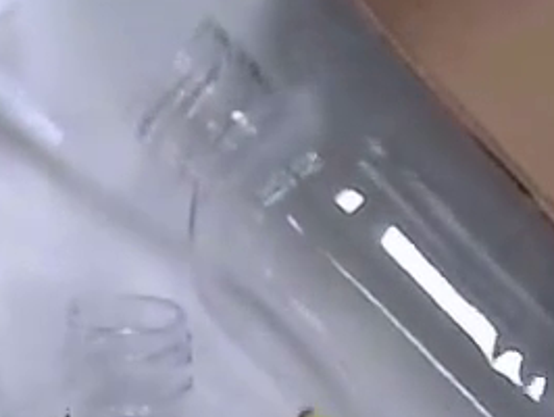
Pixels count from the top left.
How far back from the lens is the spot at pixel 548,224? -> 167 mm.
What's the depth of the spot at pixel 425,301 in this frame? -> 168 mm.
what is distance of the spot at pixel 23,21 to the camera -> 157 mm.
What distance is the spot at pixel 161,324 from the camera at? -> 167 mm.
